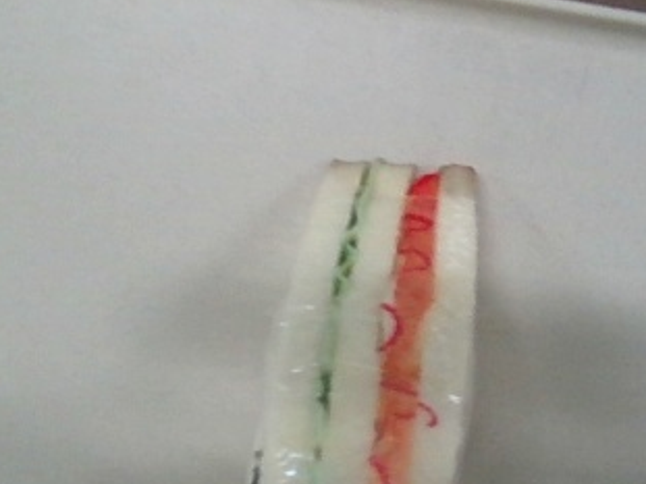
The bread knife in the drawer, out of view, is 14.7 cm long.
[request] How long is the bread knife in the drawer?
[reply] The bread knife in the drawer is 14.7 cm long.
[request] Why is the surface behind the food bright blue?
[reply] It isn't blue; it's pale grey or white.
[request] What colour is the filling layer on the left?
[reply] Green
[request] Does the spot at [497, 63] fall at a range of less than 13 centimetres from the camera? (Y/N)
[reply] N
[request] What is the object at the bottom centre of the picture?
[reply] A wrapped sandwich
